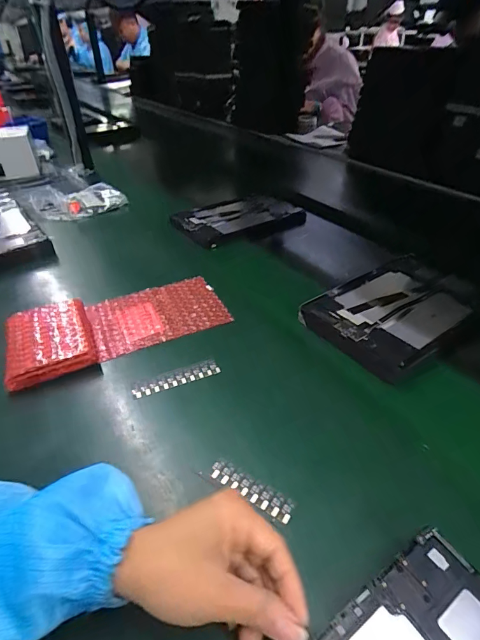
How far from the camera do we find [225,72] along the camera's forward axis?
6.397 feet

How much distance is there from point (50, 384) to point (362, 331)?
36.8 cm

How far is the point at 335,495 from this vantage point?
0.331 metres

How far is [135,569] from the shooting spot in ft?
0.712

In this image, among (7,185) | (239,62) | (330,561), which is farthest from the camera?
(239,62)

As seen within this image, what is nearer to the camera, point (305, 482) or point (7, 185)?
point (305, 482)

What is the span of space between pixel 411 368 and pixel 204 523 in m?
0.296

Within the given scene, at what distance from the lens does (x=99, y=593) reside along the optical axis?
0.220m

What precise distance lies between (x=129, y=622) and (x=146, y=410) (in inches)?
7.18

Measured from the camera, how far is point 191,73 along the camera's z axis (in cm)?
208.4

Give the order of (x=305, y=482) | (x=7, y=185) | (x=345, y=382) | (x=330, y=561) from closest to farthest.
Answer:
(x=330, y=561)
(x=305, y=482)
(x=345, y=382)
(x=7, y=185)

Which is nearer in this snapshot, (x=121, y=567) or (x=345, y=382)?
(x=121, y=567)

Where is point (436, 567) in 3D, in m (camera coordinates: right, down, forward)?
(0.133, 0.167, 0.257)

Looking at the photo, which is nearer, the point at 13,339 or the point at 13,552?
the point at 13,552

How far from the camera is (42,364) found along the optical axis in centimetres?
42.6

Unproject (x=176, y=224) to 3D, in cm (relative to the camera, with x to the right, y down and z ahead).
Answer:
(-12.6, -19.1, 75.9)

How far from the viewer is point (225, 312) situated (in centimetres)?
52.6

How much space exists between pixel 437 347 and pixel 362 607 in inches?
11.71

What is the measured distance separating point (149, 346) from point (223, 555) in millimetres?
289

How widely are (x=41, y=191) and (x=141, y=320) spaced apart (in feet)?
1.854

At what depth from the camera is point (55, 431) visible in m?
0.389

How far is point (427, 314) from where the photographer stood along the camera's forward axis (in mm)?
490

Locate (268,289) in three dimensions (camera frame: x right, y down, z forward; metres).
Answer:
(0.052, -0.056, 0.703)
